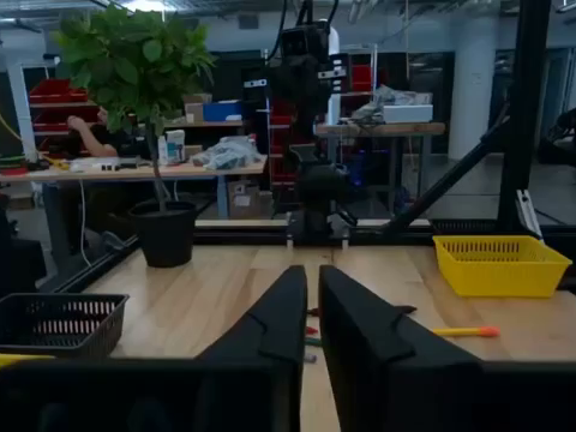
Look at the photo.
fingertips to the yellow-orange pencil under 80 cm? Answer yes or no.
Answer: yes
